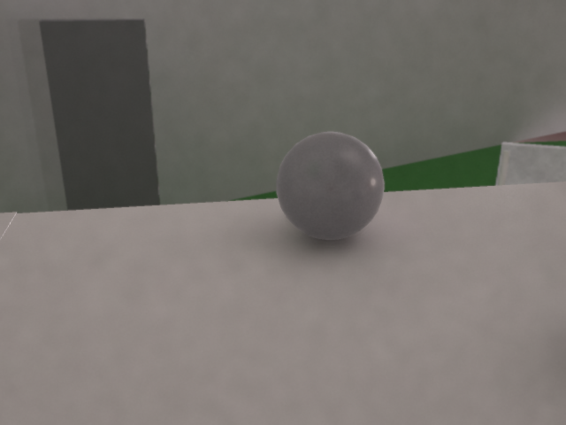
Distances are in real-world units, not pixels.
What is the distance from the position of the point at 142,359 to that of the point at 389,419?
0.233 feet

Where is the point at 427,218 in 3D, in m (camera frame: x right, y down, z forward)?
(0.064, 0.003, 0.264)

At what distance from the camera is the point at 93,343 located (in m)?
0.179

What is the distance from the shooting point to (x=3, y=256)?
0.753 feet

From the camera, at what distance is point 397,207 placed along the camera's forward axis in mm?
275

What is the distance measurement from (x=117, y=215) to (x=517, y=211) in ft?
0.589

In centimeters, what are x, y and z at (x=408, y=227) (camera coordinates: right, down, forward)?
(5.3, 0.7, 25.5)

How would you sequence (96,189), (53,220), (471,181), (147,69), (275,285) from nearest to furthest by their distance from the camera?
1. (275,285)
2. (53,220)
3. (147,69)
4. (96,189)
5. (471,181)

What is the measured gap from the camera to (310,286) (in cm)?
21.0

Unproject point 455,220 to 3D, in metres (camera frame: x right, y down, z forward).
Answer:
(0.075, 0.004, 0.261)

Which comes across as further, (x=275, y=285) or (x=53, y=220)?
(x=53, y=220)

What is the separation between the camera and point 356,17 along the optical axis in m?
4.106

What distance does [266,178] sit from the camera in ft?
13.770

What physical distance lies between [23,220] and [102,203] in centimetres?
298.4

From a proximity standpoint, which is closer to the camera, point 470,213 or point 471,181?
point 470,213

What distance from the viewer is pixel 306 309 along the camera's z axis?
0.196 m

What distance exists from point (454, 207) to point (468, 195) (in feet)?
0.062

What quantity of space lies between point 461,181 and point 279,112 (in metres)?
1.470

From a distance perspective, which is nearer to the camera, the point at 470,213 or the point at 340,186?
the point at 340,186

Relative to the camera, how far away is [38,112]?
329.3 centimetres

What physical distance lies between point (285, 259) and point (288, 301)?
0.030m

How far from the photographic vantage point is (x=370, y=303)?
0.200 metres

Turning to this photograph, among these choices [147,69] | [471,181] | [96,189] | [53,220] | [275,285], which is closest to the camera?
[275,285]
